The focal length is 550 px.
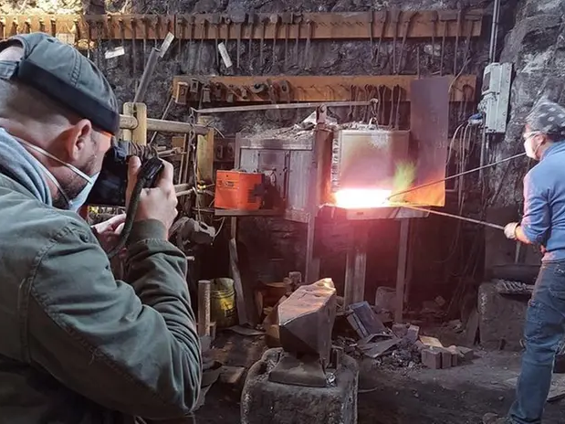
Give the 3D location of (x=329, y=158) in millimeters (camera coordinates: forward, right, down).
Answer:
(4179, 359, -405)

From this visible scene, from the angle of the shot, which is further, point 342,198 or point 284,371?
point 342,198

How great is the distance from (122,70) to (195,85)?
925mm

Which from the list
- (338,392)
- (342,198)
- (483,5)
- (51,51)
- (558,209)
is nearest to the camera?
(51,51)

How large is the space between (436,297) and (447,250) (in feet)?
1.68

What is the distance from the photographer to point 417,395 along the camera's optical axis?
157 inches

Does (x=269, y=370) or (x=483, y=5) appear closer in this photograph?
(x=269, y=370)

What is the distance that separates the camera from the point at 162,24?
5.91 meters

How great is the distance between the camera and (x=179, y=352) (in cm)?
93

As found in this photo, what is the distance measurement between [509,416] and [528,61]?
329 centimetres

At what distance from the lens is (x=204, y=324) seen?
14.6 ft

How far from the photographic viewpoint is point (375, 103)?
5525mm

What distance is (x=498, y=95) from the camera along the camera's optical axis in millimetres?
5252

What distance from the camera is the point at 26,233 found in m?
0.79

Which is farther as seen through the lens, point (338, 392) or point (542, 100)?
point (542, 100)

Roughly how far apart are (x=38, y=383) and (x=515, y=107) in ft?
16.9

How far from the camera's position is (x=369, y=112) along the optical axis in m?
5.63

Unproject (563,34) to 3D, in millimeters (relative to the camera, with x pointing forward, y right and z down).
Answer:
(4900, 2481, -1568)

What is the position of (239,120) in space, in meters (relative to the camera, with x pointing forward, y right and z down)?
(5.96, -0.47, -1.00)

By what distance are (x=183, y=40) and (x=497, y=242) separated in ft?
12.6

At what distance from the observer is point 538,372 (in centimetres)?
309

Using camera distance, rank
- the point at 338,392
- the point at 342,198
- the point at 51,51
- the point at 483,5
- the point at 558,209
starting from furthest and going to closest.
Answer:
the point at 483,5
the point at 342,198
the point at 558,209
the point at 338,392
the point at 51,51

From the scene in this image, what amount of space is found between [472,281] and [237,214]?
253cm
